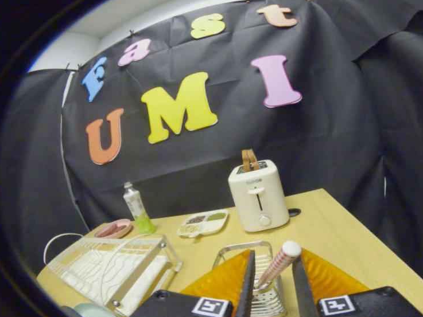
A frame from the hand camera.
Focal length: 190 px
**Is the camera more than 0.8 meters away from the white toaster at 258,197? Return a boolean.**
false

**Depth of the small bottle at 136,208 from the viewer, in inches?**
23.2 inches

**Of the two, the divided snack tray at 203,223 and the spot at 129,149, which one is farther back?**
the spot at 129,149

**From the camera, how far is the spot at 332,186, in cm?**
65.4 centimeters

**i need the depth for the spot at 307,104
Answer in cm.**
67.3 centimeters

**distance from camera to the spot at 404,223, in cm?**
38.6 centimeters

